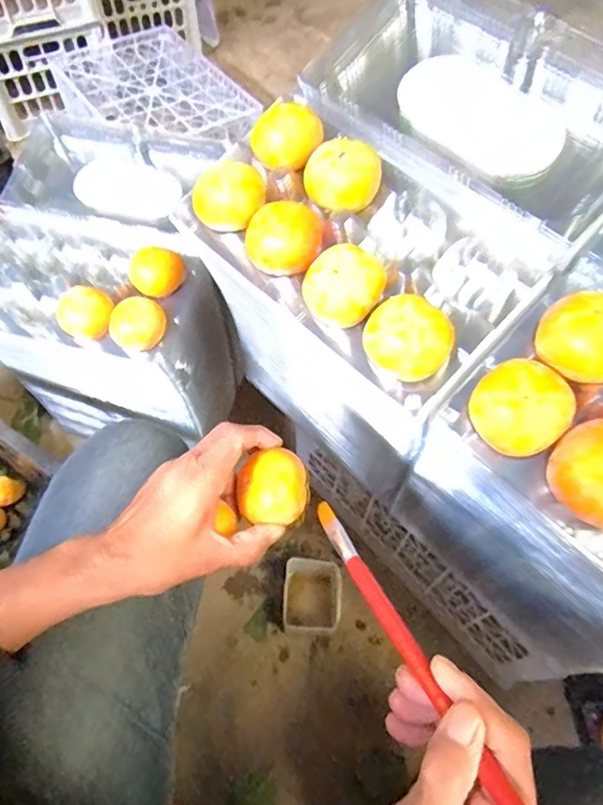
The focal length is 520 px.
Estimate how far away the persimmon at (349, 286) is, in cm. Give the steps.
Endpoints: (371, 254), (315, 318)
Actual size: about 5.8 cm
Size in the image = sqrt((371 - 315)^2 + (318 - 254)^2) = 85 px
Distance = focal length * actual size / size in the image = 520 * 5.8 / 85 = 35.5 cm
